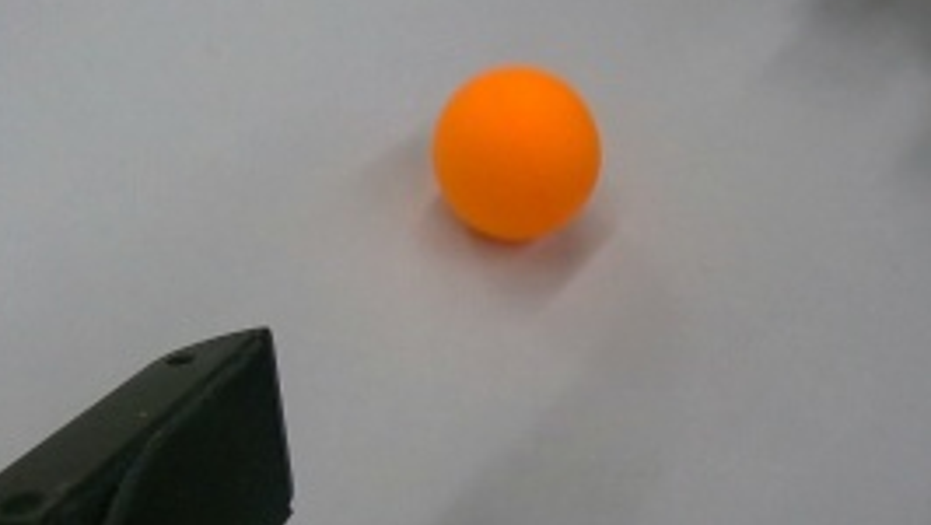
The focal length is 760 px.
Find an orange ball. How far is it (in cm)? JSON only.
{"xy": [516, 141], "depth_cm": 16.7}
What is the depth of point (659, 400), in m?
0.18
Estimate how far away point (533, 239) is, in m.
0.20
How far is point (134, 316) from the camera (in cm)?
16.0
